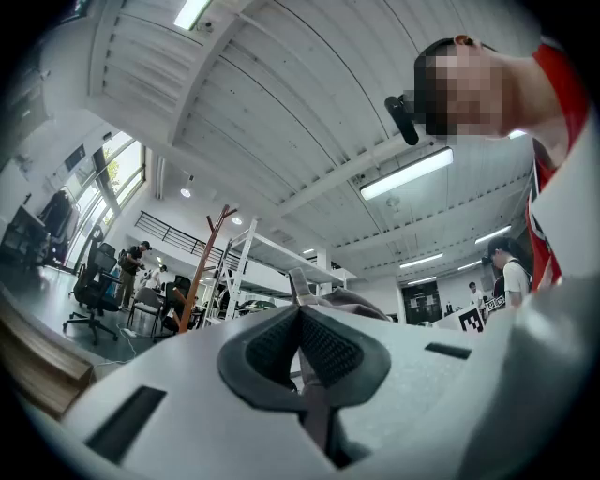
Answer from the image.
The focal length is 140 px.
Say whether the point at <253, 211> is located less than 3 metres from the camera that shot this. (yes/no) Yes
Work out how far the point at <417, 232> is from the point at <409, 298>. About 4.35 metres, straight-line.
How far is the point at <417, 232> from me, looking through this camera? About 2.52 metres.
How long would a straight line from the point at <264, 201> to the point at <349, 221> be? Just about 1.67 metres.
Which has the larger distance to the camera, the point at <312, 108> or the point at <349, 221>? The point at <349, 221>.
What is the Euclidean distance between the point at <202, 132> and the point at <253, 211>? Just about 1.36 metres.
